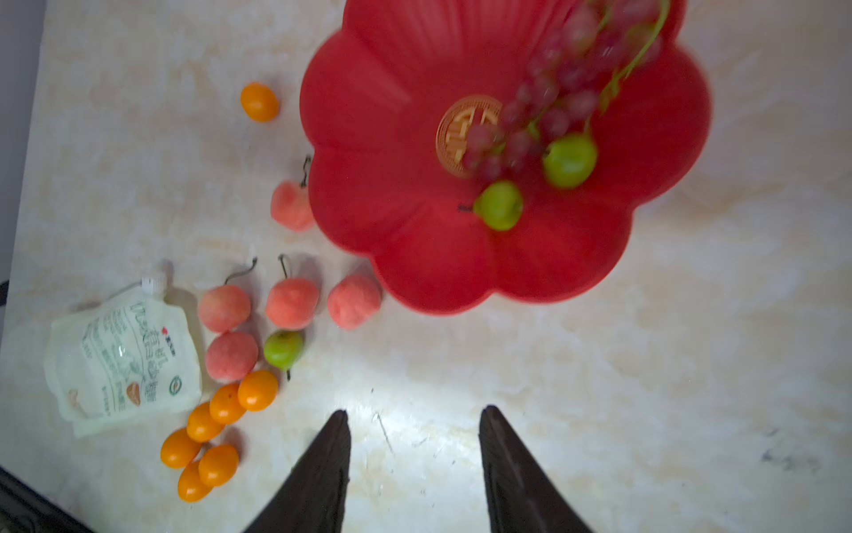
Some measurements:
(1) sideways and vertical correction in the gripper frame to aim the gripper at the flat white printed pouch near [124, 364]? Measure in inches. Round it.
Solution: It's 13 in to the left and 7 in down in the gripper's frame.
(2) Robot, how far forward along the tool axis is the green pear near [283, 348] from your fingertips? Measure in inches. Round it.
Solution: Estimated 5 in.
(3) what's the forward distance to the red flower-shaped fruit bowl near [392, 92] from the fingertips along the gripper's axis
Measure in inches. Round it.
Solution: That'd be 9 in.
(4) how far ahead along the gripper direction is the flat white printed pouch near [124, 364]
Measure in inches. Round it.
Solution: 8 in ahead.
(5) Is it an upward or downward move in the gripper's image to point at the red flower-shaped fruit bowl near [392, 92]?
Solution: Shift up.
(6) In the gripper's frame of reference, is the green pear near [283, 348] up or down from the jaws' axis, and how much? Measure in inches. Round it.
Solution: In the tool frame, the vertical correction needed to align with the green pear near [283, 348] is 4 in down.
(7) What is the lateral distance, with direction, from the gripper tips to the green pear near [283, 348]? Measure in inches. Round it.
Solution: Close to 4 in to the left.
